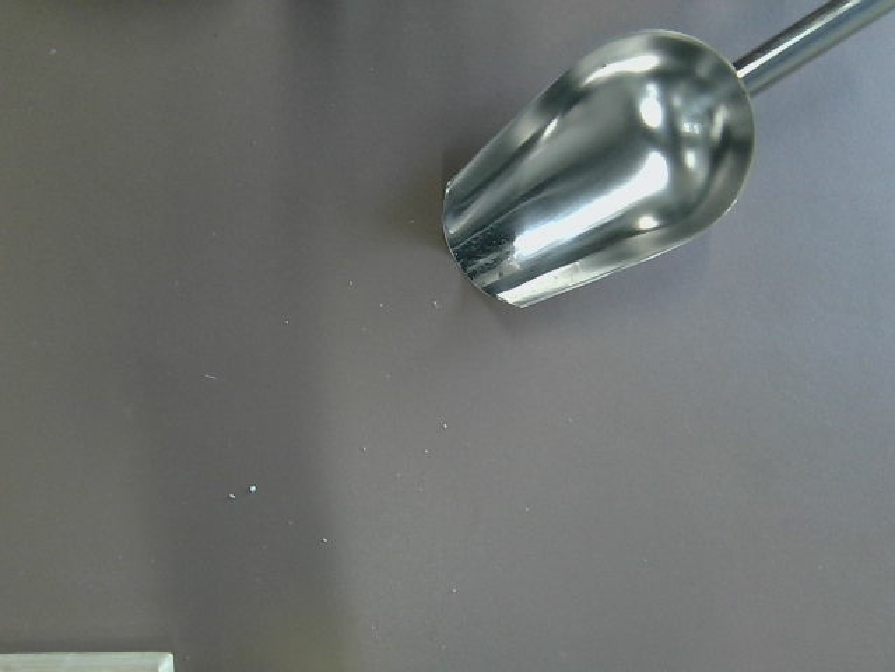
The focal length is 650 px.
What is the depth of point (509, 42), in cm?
32.7
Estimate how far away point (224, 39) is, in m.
0.318
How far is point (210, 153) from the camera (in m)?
0.320
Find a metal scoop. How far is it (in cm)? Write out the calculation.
Position in the image: (600, 170)
Endpoints: (602, 46), (734, 202)
Span in the image = sqrt((734 - 602)**2 + (202 - 46)**2) = 204 px
Physical span ~ 9.5 cm
Depth = focal length * physical span / span in the image = 650 * 9.5 / 204 = 30.3 cm
